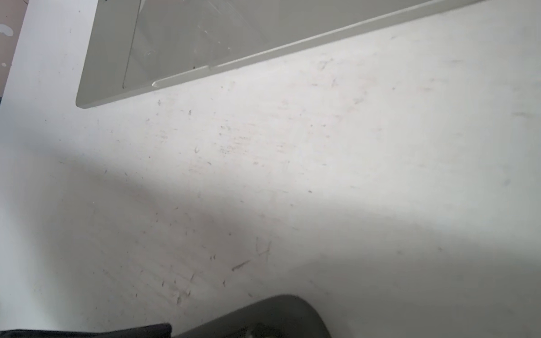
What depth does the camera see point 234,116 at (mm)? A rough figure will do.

152 mm

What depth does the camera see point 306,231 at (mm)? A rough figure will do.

116 mm

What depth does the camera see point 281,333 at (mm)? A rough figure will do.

94 mm

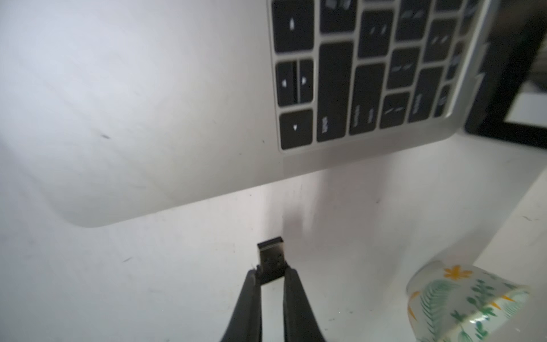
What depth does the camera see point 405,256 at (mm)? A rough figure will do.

198 mm

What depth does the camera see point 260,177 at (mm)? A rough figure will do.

102 mm

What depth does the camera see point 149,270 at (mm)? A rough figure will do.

110 mm

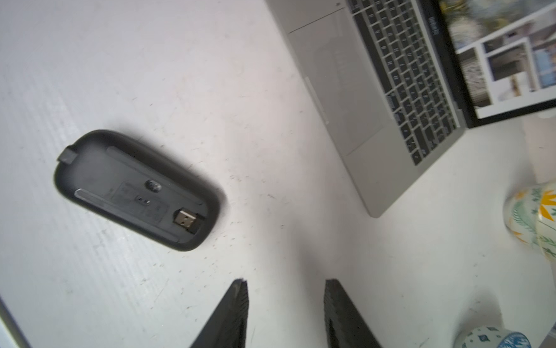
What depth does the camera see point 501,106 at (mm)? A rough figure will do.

278 mm

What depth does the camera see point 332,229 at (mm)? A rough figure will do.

247 mm

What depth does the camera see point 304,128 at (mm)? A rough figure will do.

233 mm

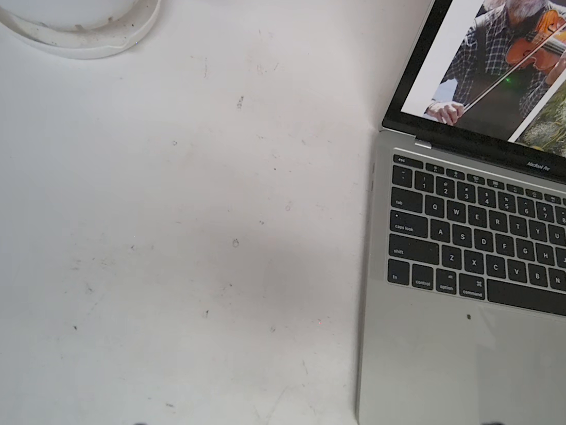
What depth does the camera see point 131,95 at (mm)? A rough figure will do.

280 mm

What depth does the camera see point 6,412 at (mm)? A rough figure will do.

196 mm

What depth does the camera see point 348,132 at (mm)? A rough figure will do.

292 mm

